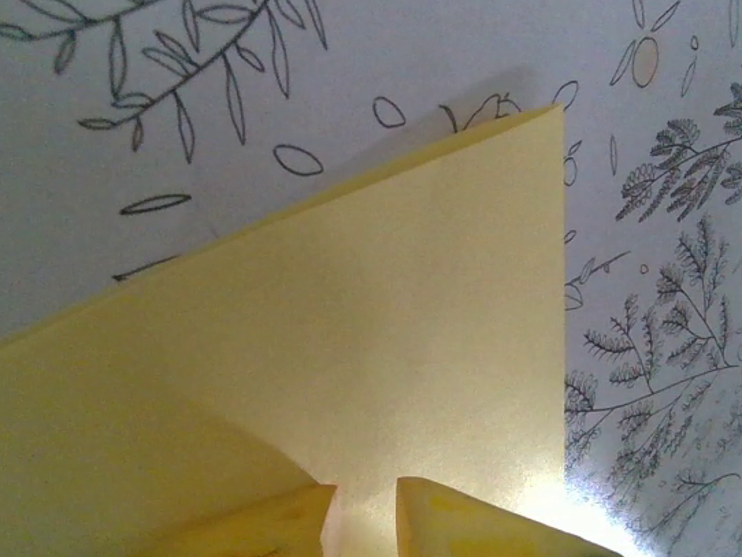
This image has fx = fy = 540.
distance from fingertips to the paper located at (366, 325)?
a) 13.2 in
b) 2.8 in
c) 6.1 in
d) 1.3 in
d)
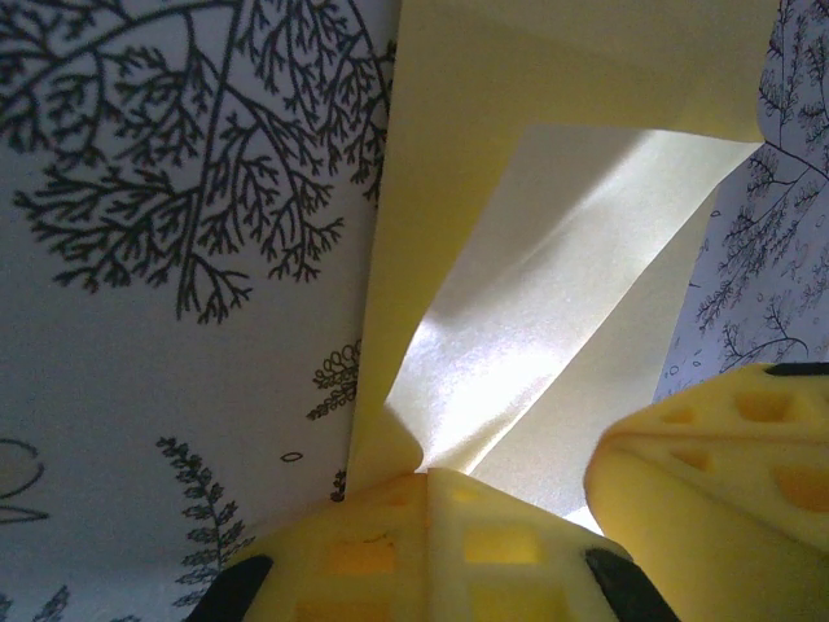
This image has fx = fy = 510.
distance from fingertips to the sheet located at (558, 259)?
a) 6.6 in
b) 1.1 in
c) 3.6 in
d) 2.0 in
d)
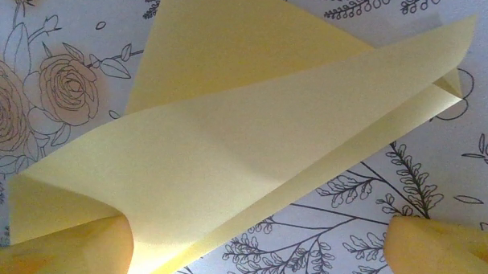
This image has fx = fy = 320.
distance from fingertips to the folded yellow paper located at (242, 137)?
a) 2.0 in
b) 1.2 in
b)
